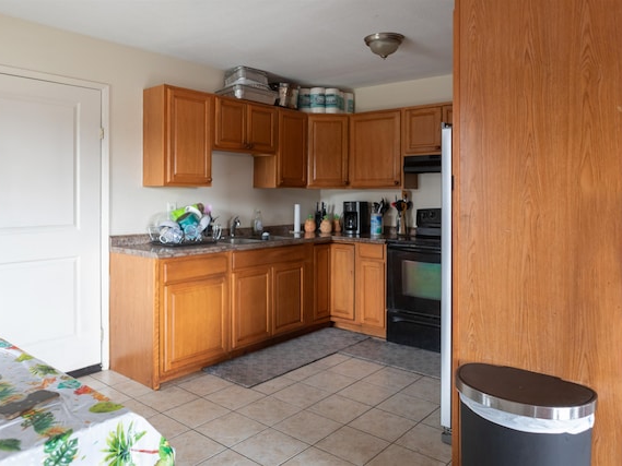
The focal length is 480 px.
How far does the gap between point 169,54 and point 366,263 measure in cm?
238

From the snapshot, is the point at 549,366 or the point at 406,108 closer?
the point at 549,366

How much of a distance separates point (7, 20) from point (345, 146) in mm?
2897

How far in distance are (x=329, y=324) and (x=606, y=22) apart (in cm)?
355

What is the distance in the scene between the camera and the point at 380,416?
9.14 ft

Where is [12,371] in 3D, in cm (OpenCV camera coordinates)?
(-79, 37, 127)

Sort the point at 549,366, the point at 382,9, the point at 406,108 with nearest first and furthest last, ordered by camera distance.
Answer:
the point at 549,366, the point at 382,9, the point at 406,108

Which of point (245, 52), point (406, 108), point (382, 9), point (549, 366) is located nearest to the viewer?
point (549, 366)

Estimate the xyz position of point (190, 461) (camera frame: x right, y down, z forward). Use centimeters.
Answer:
(-57, 108, 227)

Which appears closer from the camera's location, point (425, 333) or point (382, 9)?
point (382, 9)

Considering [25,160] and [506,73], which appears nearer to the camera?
[506,73]

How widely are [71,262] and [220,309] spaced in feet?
3.49

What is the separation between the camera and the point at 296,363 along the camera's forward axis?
3.64m

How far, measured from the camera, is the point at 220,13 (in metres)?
2.93

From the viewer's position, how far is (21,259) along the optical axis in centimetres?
303

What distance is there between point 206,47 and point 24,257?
6.29ft

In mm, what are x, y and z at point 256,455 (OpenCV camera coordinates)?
(-265, 1078, 2337)

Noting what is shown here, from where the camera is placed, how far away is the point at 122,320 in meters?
3.35

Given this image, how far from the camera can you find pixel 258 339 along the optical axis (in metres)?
3.86

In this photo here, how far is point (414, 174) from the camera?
179 inches

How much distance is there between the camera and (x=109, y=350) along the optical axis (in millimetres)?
3489

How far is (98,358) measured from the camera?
11.4ft

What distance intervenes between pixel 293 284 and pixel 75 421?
3.22 metres
